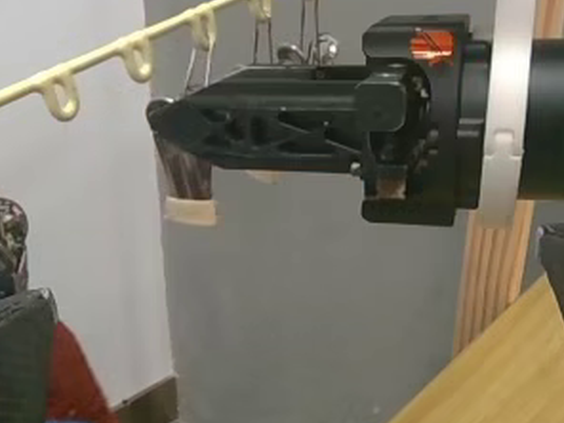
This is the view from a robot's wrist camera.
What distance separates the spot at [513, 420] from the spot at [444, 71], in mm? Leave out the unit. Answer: 346
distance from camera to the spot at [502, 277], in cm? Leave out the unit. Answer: 54.2
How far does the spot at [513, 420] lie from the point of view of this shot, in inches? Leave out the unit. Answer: 19.2
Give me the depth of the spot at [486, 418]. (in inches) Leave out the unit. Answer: 19.2
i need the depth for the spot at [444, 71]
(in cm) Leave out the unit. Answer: 20.6
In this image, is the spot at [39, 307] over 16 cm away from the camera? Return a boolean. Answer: false
